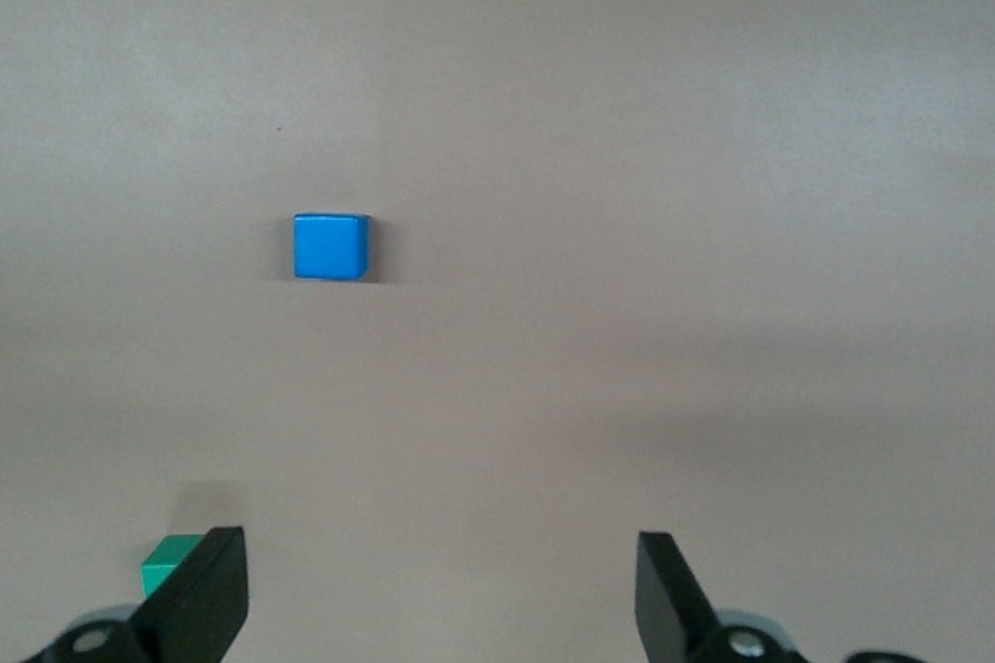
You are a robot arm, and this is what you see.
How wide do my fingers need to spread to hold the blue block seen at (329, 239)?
5.6 centimetres
